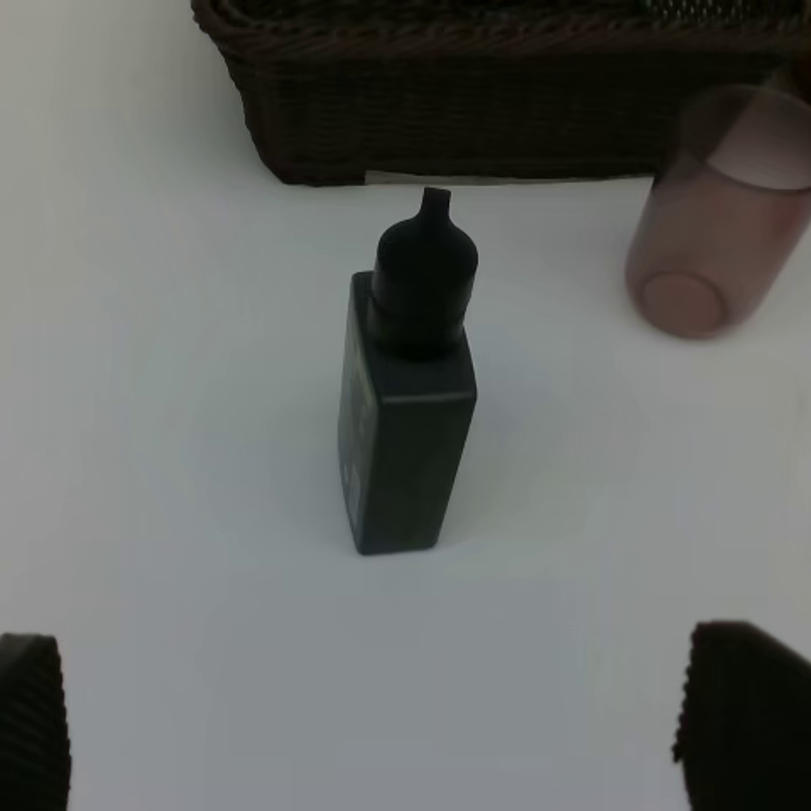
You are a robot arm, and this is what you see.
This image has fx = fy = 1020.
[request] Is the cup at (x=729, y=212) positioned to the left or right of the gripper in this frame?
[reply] right
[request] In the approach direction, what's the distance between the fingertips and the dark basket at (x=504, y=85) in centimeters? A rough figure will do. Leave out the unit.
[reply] 40
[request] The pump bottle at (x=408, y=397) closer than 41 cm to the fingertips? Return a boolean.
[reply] true
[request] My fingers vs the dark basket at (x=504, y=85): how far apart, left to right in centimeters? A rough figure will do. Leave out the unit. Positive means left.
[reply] -7
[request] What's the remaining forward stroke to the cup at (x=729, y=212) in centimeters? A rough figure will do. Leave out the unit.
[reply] 32
